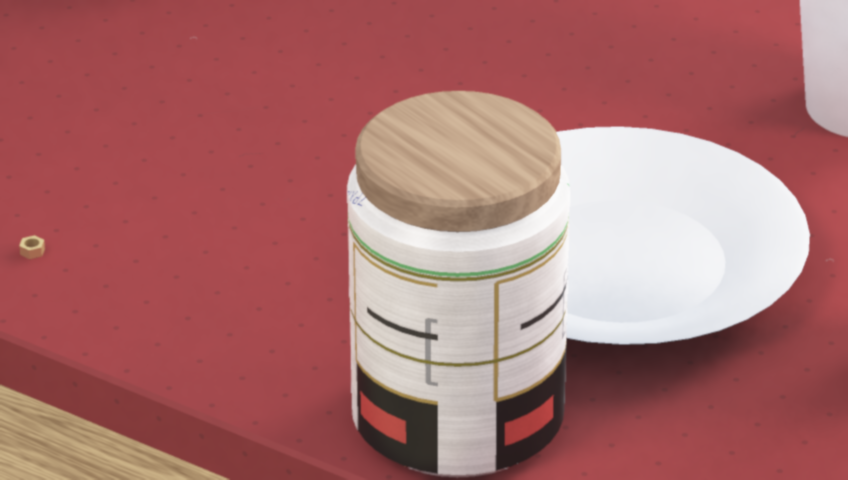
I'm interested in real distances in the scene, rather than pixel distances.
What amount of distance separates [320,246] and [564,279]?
185 mm

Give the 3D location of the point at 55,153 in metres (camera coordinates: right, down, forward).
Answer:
(-0.167, -0.039, 1.613)

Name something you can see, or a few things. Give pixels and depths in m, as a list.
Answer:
- jar (458,283): 1.359 m

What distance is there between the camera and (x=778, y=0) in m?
1.717

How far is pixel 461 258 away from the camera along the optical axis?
135.2cm

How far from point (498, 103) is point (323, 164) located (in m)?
0.221

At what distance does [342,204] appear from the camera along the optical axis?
1578mm

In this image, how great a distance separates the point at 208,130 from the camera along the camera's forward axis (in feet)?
5.339

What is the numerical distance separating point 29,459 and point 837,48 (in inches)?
44.08

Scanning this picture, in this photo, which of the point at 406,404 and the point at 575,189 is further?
the point at 575,189

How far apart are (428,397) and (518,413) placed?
0.038m

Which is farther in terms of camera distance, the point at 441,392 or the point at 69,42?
the point at 69,42

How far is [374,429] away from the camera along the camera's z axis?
4.661 feet

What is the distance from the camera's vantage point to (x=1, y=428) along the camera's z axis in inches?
102.62

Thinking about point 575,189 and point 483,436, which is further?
point 575,189

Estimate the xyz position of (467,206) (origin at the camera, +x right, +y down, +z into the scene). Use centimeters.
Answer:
(1.6, -1.3, 134.3)

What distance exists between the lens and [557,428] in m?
1.434

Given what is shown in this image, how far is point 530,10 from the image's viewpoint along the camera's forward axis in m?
1.711
